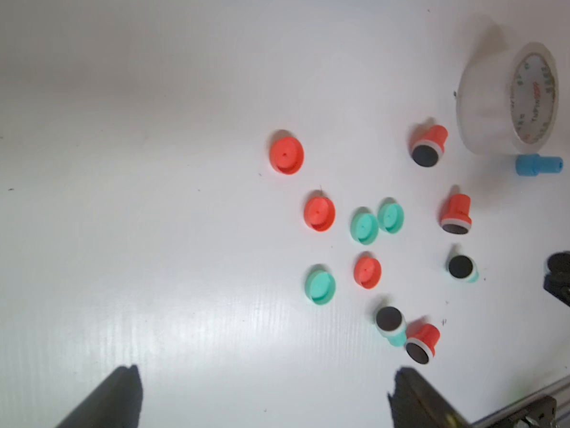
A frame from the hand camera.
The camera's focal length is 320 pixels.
On screen, must the red cap at (285, 155) move down or up to reach the tape roll?
up
Which way, left or right, should the tape roll be dragged across the image to reach the red cap at (285, 155)?
left
Suppose the fingers open to 47 mm. Is the tape roll too wide to slip between them?
yes
